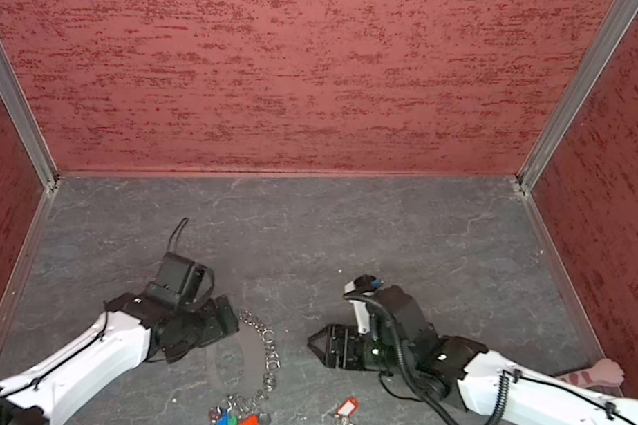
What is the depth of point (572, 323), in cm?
99.4
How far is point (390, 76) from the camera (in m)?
1.056
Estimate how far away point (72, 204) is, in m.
1.179
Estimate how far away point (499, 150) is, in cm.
121.4
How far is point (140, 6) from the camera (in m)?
0.935
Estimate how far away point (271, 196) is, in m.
1.207
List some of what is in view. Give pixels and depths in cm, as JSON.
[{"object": "red key tag with key", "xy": [349, 408], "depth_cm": 87.3}]
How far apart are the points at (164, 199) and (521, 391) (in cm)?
87.8
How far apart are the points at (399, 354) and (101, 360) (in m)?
0.369
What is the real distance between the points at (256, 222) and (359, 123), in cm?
32.9
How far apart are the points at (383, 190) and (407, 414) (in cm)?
54.0
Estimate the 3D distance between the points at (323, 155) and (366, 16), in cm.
36.3
